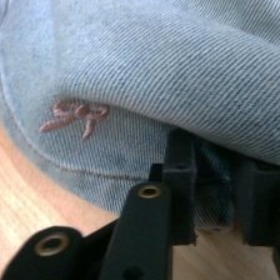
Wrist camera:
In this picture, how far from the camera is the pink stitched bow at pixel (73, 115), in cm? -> 9.2 cm.
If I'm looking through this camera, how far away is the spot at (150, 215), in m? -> 0.064 m.
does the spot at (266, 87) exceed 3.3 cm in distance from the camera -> Yes.
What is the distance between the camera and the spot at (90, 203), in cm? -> 9.4 cm.
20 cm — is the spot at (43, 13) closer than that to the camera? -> Yes.
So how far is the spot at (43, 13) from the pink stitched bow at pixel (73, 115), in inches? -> 1.8 in.
